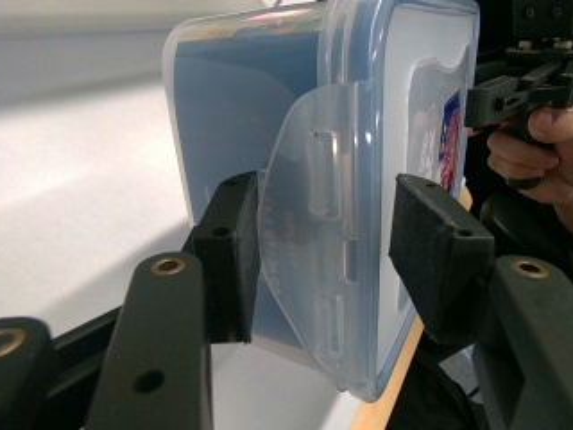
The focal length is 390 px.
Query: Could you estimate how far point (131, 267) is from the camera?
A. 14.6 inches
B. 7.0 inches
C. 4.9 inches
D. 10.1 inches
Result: B. 7.0 inches
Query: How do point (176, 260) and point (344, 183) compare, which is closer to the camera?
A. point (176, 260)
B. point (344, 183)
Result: A. point (176, 260)
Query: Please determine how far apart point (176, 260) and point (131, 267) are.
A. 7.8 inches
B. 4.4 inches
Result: B. 4.4 inches
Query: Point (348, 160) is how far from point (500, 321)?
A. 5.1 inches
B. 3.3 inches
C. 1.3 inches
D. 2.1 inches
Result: D. 2.1 inches
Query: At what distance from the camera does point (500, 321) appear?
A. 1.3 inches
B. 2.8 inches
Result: B. 2.8 inches
